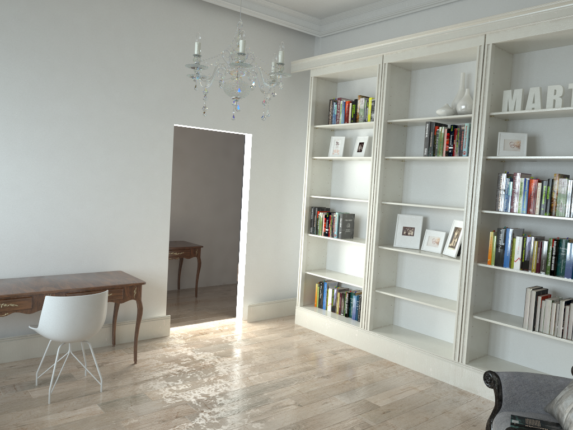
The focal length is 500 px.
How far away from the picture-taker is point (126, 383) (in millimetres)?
3598

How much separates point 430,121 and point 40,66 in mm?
3169

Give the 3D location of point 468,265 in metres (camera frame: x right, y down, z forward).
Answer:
(1.40, 0.39, 3.81)

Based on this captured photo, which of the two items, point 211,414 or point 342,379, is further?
point 342,379

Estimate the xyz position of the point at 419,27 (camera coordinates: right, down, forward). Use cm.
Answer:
(123, -174, 461)

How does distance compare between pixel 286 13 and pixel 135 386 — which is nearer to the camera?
pixel 135 386

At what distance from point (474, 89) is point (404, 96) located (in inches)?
37.0

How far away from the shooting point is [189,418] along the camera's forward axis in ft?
10.3

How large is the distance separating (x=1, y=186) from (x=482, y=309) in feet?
12.7

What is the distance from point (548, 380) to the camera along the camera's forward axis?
2565 mm

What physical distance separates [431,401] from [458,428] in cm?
38

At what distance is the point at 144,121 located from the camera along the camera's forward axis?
4.47 metres

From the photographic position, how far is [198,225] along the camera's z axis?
6.78 meters

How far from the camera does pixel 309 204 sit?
527 centimetres

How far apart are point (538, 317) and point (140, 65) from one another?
150 inches

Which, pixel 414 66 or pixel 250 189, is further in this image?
pixel 250 189

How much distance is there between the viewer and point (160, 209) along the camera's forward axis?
4.65 meters

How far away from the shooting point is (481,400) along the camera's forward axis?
144 inches

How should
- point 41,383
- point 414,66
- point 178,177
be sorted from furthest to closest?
point 178,177 → point 414,66 → point 41,383

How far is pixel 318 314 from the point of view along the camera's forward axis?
508 centimetres

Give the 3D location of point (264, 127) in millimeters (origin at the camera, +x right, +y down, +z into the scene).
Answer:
(-232, -936, 5340)

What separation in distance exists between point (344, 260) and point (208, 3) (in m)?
2.93

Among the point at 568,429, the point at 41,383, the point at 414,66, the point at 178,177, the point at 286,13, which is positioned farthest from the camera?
the point at 178,177
